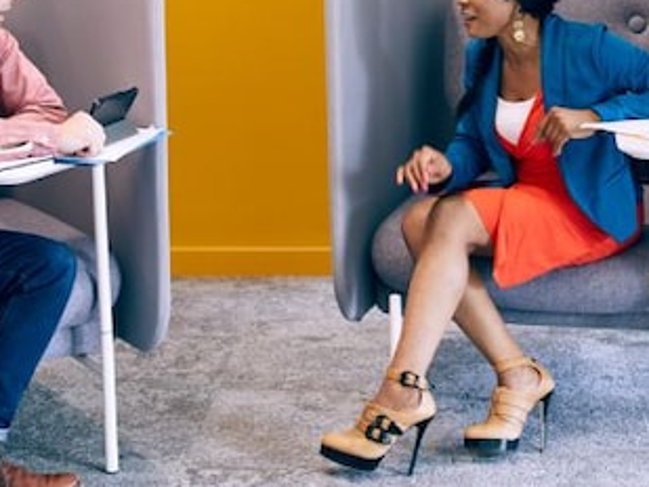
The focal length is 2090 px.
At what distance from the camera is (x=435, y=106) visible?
4041 millimetres

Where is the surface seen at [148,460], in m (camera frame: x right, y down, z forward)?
(-0.31, 0.38, 3.64)

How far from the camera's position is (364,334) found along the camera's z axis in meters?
4.60

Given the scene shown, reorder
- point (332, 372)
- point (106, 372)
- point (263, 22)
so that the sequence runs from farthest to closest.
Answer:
point (263, 22)
point (332, 372)
point (106, 372)

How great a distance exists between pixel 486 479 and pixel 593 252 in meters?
0.44

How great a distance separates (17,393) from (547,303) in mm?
934

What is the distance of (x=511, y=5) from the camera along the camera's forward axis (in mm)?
3652

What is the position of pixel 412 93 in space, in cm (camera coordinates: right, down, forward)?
(17, -29, 398)

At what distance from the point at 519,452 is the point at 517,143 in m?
0.55

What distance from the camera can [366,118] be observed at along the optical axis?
12.7 feet

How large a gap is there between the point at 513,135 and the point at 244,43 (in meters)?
1.66

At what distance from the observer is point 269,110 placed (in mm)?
5291

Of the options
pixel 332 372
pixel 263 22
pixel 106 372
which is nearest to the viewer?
pixel 106 372

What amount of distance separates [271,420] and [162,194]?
527mm

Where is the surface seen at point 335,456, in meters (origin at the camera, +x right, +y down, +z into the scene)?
(0.02, 0.36, 3.53)

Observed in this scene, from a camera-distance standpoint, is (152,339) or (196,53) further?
(196,53)

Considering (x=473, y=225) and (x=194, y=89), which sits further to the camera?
(x=194, y=89)

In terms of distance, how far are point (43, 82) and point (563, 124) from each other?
896mm

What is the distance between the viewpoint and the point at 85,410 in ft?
13.1

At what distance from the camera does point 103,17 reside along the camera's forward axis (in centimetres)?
370

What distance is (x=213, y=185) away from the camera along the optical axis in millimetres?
5347

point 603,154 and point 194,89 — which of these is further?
point 194,89

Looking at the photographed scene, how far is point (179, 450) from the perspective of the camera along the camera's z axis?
370cm
